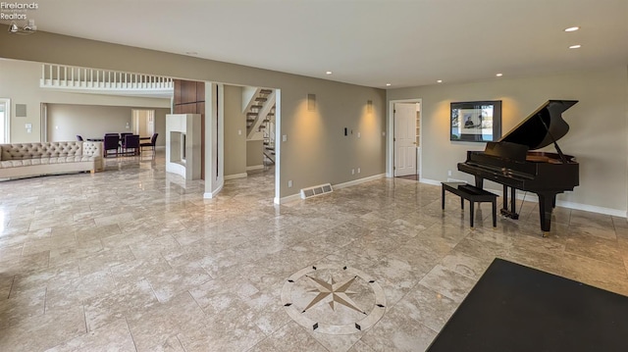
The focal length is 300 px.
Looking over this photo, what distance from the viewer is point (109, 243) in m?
3.67

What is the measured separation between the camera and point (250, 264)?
313cm

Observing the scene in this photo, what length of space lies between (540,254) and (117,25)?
519cm

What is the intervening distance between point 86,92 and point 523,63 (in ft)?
43.5

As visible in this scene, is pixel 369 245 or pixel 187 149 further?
pixel 187 149

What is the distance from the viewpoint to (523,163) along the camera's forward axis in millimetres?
4008

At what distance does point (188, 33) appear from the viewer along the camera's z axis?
3281 millimetres

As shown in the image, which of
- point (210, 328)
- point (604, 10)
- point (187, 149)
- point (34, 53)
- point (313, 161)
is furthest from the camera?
point (187, 149)

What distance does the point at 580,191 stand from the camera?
530 centimetres

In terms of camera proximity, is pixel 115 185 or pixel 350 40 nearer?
pixel 350 40

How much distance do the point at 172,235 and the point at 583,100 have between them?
7.02m

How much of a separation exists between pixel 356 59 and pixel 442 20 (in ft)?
5.81

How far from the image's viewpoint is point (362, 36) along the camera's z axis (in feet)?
11.0

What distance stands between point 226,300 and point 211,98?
4564 millimetres

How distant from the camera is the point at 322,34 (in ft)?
10.8

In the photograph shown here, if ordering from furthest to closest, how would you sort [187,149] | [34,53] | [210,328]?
[187,149] → [34,53] → [210,328]

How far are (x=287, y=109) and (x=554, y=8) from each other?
4065 millimetres

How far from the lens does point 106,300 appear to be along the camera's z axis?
247cm

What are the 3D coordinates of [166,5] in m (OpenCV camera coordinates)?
(-1.26, -1.46, 2.54)

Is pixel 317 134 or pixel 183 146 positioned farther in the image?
pixel 183 146

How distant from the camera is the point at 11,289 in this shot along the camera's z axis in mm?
2615

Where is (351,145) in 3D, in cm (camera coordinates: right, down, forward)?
(92, -74, 727)

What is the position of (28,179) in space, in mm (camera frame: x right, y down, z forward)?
(-7222, 99, 7523)
